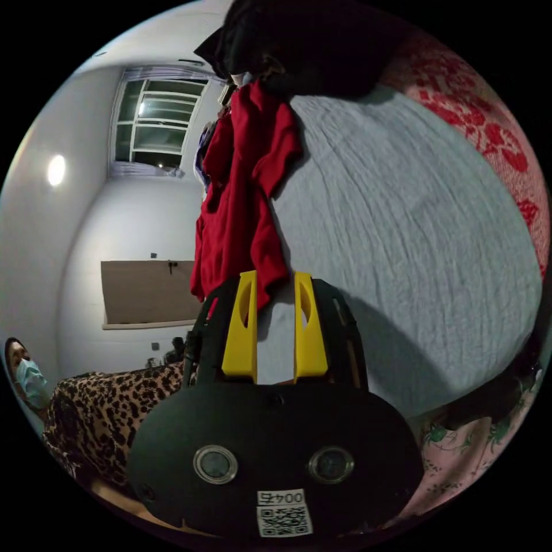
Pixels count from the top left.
Along the viewing direction, how far away is the spot at pixel <179, 218> (m)?
2.58
whether the spot at pixel <378, 261> is farther from the viewer than the spot at pixel <407, 324>
Write 1 for yes and 0 for no.
1
camera distance: the spot at pixel <381, 284> less than the spot at pixel <179, 204>? Write 1 for yes and 0 for no.
1
Can you estimate how far the spot at pixel <172, 254> is from the spot at pixel <381, 284> (m)?
2.89
In this picture, how far from the camera is the spot at pixel <172, 254> (m)?
2.36
Q: distance between the spot at pixel <179, 204> and the spot at pixel <378, 261> (m)?
3.50
So how far away from us is the spot at pixel <145, 289> in this picture (m)?
1.72
